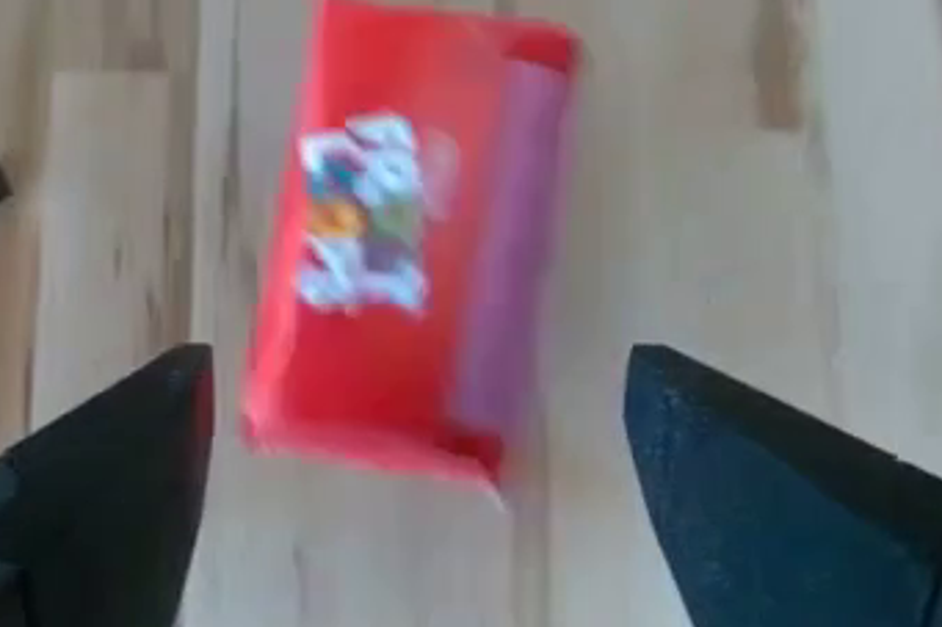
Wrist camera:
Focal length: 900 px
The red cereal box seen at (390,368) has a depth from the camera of 13 centimetres.
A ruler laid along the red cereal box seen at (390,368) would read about 7 centimetres.
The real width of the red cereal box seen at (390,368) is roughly 4 centimetres.
